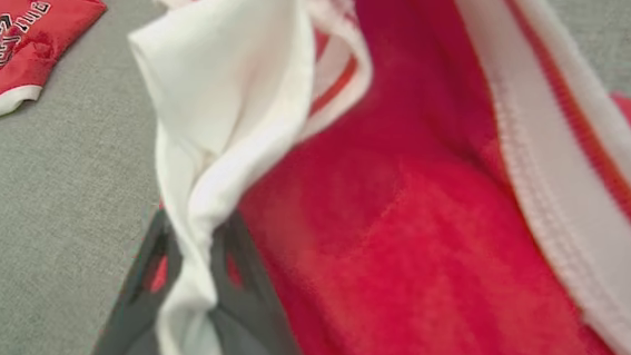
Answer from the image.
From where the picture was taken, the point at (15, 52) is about 35.1 centimeters away.
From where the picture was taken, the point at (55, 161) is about 28.1 centimeters away.
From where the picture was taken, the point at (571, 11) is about 22.4 centimeters away.
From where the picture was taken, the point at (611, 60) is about 20.4 centimeters away.
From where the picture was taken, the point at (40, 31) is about 34.6 centimeters away.
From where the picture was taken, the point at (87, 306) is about 21.4 centimeters away.
